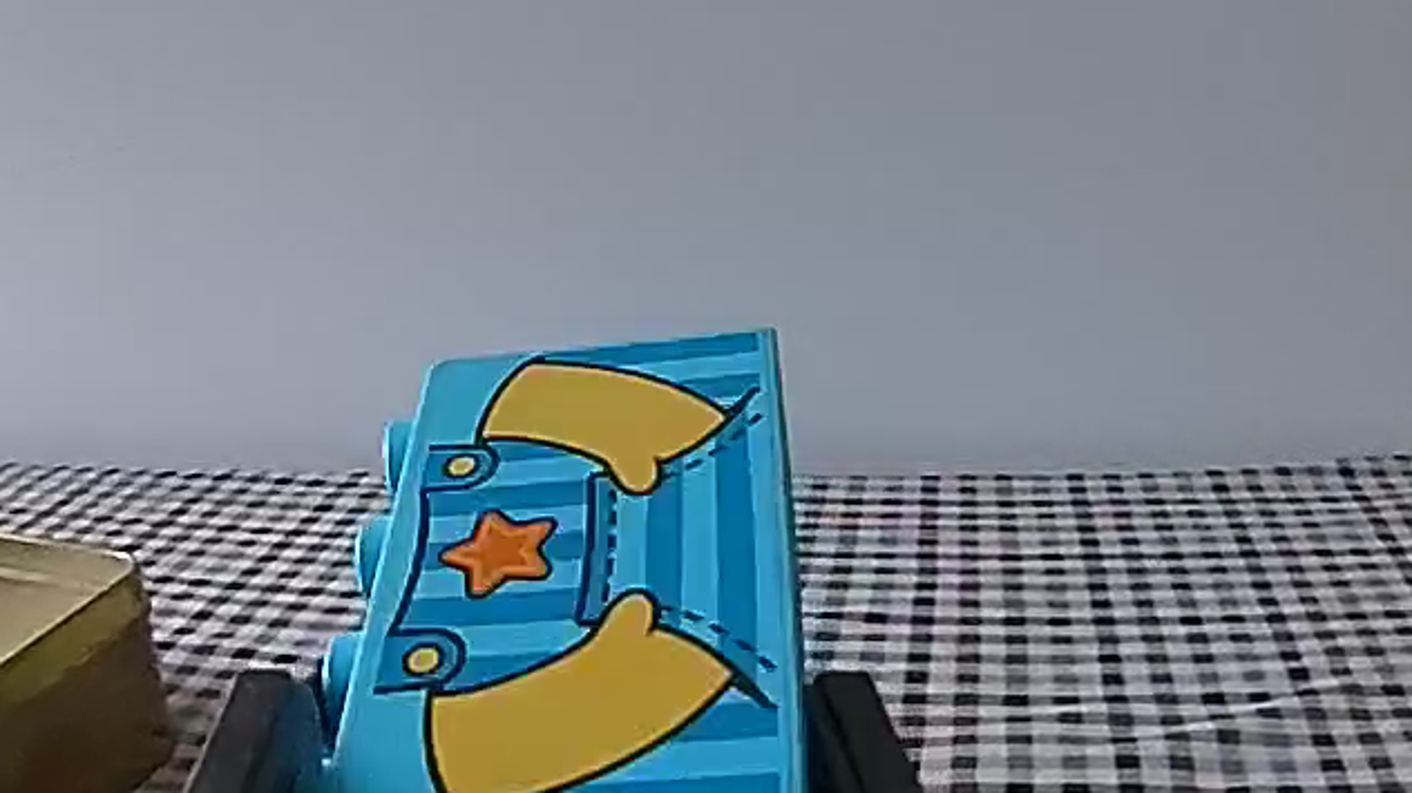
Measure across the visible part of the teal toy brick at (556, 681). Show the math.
Real span ≈ 3.9 cm
Edges: (324, 694), (802, 669)
Span in the image = √((802 - 324)² + (694 - 669)²) = 479 px
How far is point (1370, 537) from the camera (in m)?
0.402
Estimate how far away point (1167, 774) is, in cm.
28.8
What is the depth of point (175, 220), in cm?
54.3
